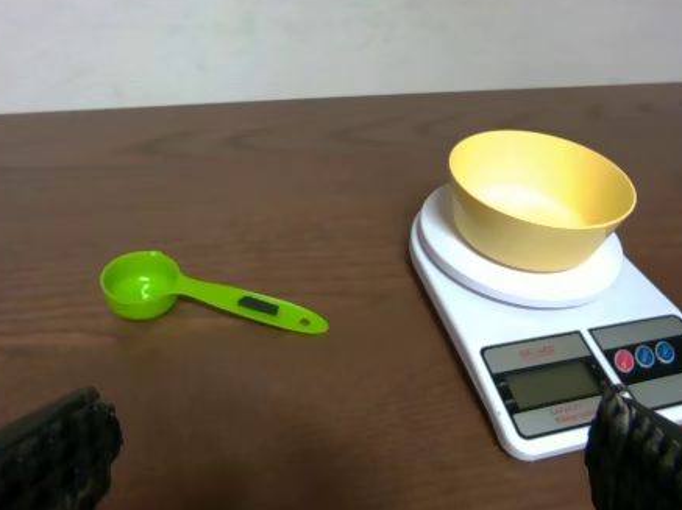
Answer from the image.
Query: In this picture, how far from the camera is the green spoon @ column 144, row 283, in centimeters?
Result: 32.7 centimeters
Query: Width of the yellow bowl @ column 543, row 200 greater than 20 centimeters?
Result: No
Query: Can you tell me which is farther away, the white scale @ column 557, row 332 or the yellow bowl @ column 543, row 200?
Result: The yellow bowl
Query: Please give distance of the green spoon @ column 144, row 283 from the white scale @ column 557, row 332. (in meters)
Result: 0.260 meters
